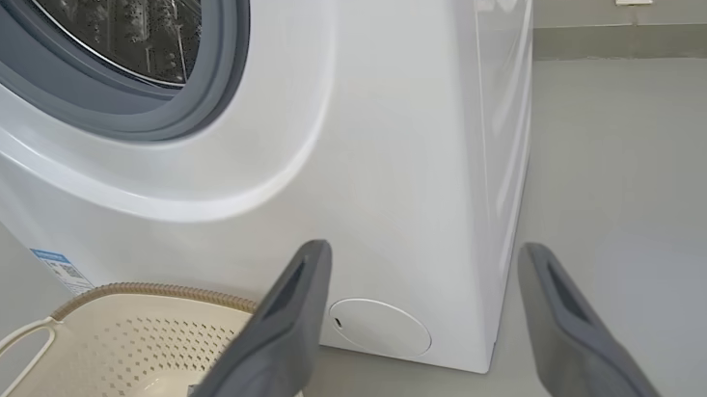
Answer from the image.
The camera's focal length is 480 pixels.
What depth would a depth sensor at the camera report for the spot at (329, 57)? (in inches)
11.5 inches
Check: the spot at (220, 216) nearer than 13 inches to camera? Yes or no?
no
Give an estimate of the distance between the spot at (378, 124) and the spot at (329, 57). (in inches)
2.0 inches
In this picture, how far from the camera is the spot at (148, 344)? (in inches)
23.3 inches
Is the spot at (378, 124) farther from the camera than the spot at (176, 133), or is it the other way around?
the spot at (176, 133)
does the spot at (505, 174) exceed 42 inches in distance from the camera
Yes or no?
no
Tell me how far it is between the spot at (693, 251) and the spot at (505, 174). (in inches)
11.3 inches
